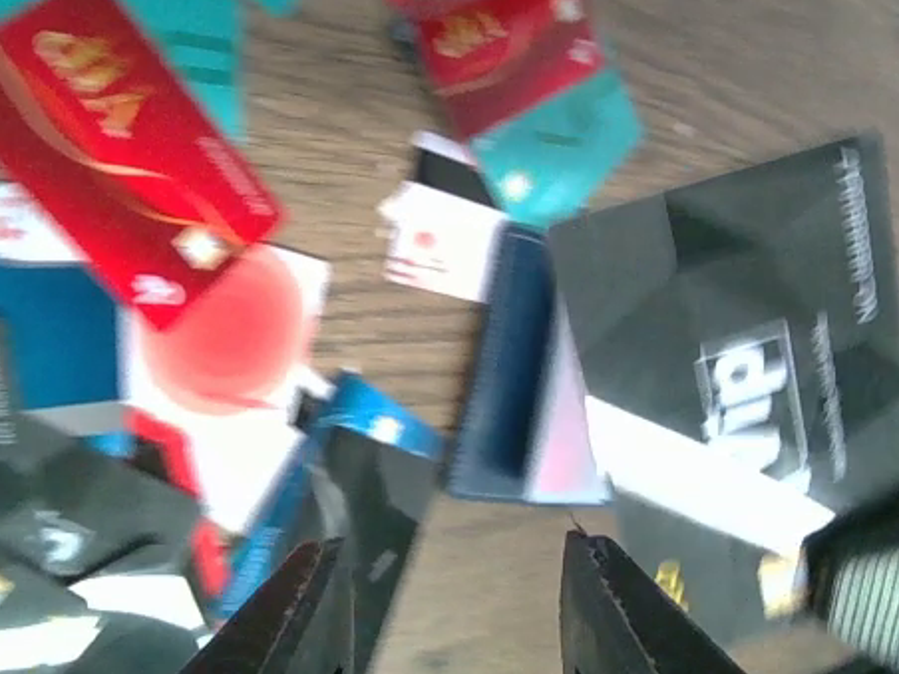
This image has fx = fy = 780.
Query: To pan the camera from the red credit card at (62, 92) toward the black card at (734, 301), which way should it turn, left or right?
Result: right
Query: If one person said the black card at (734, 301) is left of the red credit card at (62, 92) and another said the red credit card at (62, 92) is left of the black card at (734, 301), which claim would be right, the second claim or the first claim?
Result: the second claim
